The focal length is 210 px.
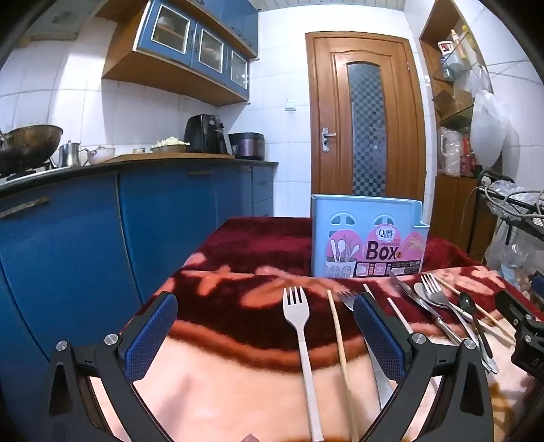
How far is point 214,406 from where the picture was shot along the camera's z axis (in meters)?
0.10

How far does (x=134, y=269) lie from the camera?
0.52 m

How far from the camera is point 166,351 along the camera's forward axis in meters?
0.15

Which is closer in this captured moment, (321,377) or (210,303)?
(321,377)

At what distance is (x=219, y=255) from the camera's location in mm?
355

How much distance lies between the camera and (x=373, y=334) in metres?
0.08

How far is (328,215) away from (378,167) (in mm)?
1315

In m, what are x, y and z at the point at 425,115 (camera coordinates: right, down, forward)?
(1.138, -0.847, 1.010)

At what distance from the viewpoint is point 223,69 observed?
40.99 inches

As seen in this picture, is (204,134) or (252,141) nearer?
(204,134)

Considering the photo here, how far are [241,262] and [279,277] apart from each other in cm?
9.2

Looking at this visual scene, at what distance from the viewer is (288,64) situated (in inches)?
49.10

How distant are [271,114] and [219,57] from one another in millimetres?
606

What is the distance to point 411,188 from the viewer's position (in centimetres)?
121.6

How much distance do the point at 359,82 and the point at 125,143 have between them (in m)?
1.57

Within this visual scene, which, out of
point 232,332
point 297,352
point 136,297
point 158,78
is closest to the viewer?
point 297,352

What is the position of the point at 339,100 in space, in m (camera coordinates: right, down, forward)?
(0.517, -0.952, 1.229)

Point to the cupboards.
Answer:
[190,47]

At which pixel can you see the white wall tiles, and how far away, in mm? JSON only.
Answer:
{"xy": [289, 68], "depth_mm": 1258}
